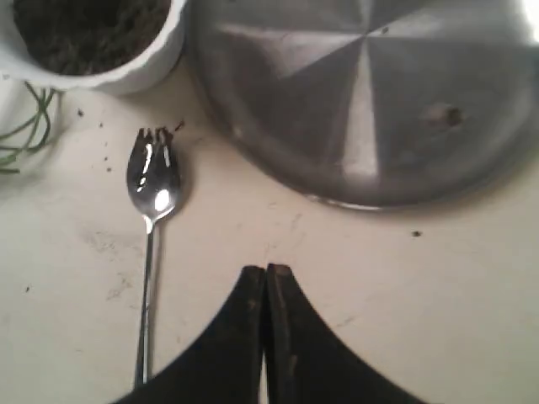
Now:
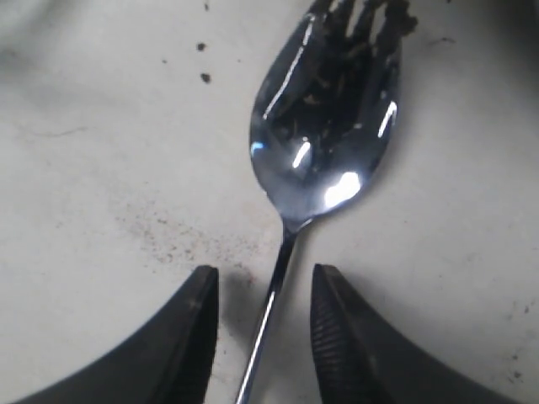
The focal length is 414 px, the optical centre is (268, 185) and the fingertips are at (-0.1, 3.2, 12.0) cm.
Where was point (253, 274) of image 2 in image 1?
[142, 250]
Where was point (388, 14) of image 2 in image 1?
[165, 134]
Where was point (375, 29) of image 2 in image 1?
[162, 139]
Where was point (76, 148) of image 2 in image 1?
[60, 206]
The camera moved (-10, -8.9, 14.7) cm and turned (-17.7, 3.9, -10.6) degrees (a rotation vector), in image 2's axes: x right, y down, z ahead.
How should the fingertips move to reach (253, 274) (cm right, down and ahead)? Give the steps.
Same point in image 1: (142, 250)
Lens distortion: small
Corrected for the turn = (142, 250) rotated by (17.7, -3.9, 10.6) degrees = (111, 94)
Shift in y = 94 - 274 = -180 px
Pixels from centre = 94 - 185 = -91 px
Depth = (focal length * move down - pixels from centre * move ahead) / shift = (414 * (-8.9) - (-91) * 14.7) / (-180) = (-3684.6 - (-1337.7)) / (-180) = -2346.9 / (-180) = 13.0 cm
Right of the camera = (x - centre x) * depth / focal length = (253 - 268) * 13.0 / 414 = -0.5 cm
Down from the camera = (y - centre y) * depth / focal length = (274 - 185) * 13.0 / 414 = 2.8 cm
From the fingertips = (right, down, depth) - fingertips = (-0.5, 2.8, 13.0) - (-0.1, 3.2, 12.0) = (-0.4, -0.4, 1.0) cm
Between the fingers? maybe
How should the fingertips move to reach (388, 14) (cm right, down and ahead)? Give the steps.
Same point in image 1: (165, 134)
Lens distortion: small
Corrected for the turn = (165, 134) rotated by (17.7, -3.9, 10.6) degrees = (148, -32)
Shift in x = 148 - 388 = -240 px
Pixels from centre = 148 - 268 = -120 px
Depth = (focal length * move right - pixels from centre * move ahead) / shift = (414 * (-10) - (-120) * 14.7) / (-240) = (-4140 - (-1764)) / (-240) = -2376 / (-240) = 9.9 cm
Right of the camera = (x - centre x) * depth / focal length = (388 - 268) * 9.9 / 414 = 2.9 cm
Down from the camera = (y - centre y) * depth / focal length = (14 - 185) * 9.9 / 414 = -4.1 cm
From the fingertips = (right, down, depth) - fingertips = (2.9, -4.1, 9.9) - (-0.1, 3.2, 12.0) = (3.0, -7.3, -2.1) cm
Between the fingers? no
